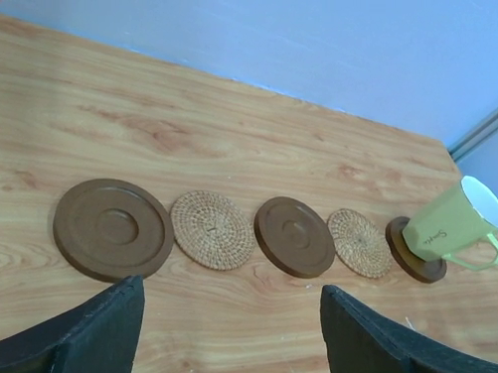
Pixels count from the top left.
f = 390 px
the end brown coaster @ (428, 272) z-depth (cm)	55
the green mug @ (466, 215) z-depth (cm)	48
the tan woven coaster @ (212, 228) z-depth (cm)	42
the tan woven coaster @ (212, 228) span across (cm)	10
